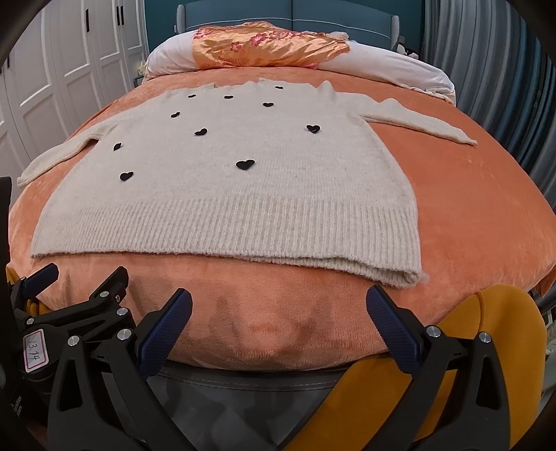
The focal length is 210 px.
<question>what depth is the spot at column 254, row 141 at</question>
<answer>About 0.232 m.</answer>
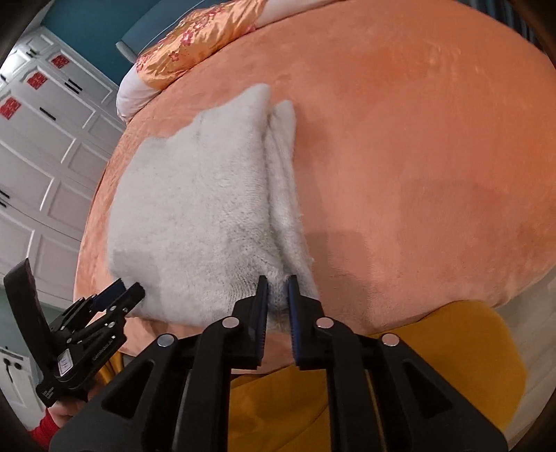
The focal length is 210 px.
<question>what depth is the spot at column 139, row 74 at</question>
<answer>About 0.716 m.</answer>
